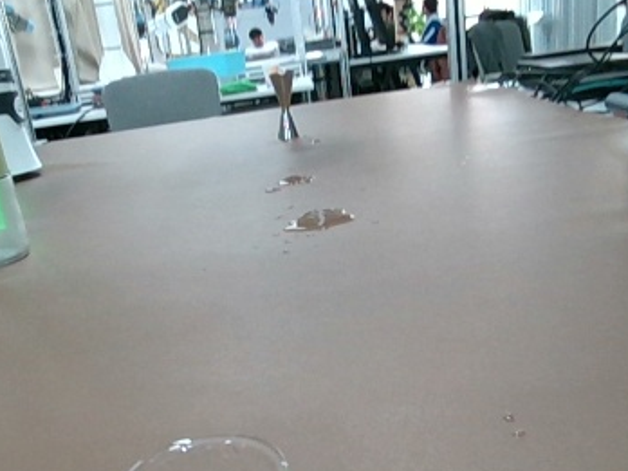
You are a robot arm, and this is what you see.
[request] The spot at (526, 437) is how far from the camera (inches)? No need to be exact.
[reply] Approx. 12 inches.
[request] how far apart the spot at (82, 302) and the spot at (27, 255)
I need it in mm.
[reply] Approx. 203 millimeters.
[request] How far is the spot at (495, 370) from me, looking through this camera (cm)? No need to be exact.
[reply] Approx. 36 centimeters.
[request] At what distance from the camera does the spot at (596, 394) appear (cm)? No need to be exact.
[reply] Approx. 33 centimeters.
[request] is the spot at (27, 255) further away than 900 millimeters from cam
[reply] No.
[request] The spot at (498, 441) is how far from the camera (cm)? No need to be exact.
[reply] Approx. 30 centimeters.
